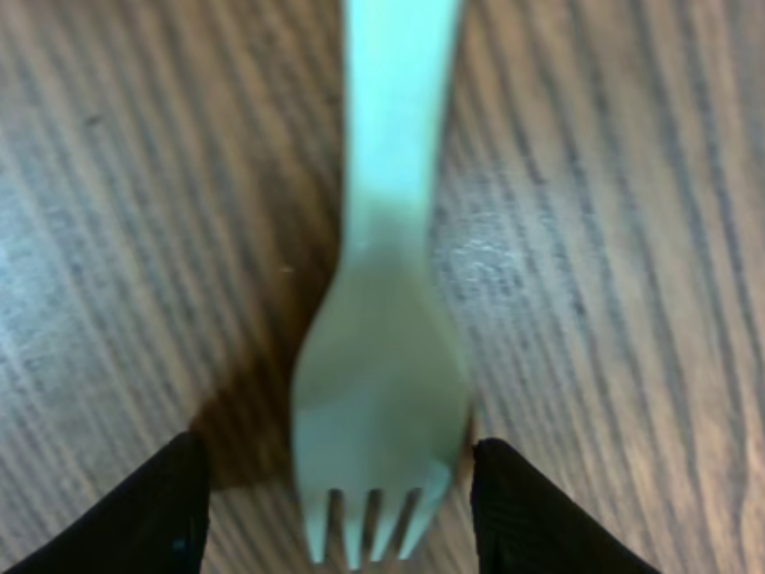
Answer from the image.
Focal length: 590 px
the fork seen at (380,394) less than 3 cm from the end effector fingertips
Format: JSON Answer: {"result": true}
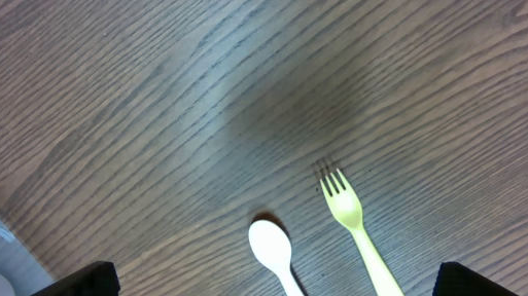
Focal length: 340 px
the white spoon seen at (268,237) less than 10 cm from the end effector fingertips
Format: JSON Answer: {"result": false}
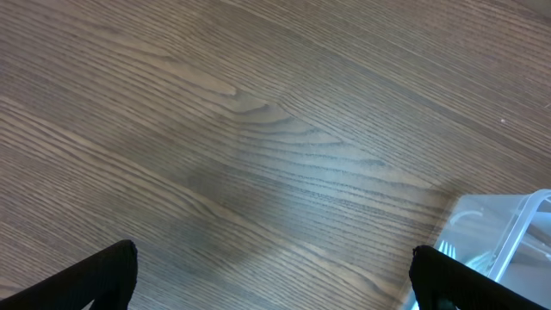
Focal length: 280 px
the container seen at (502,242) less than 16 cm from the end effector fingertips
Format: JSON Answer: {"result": false}
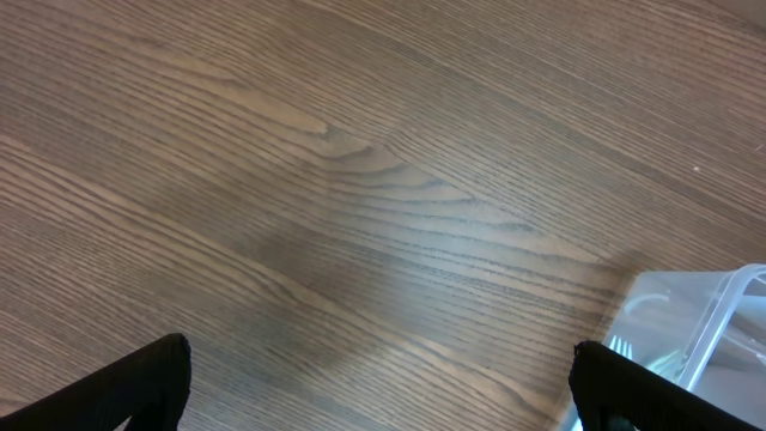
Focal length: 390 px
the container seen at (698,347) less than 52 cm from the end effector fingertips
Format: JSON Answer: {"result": true}
